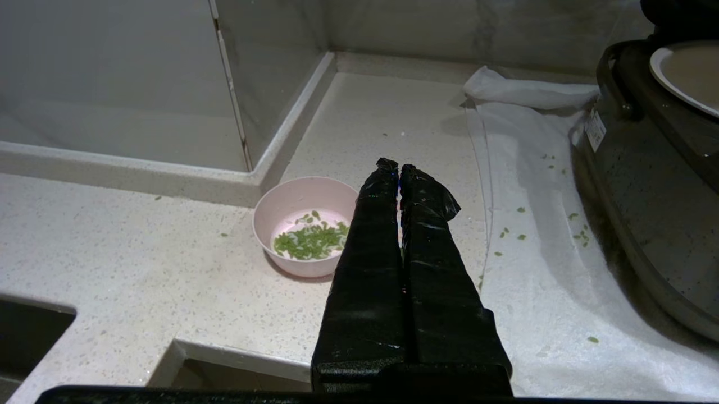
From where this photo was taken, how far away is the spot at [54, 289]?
14.2in
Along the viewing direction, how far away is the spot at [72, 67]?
14.6in
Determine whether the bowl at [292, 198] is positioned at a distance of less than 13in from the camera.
no
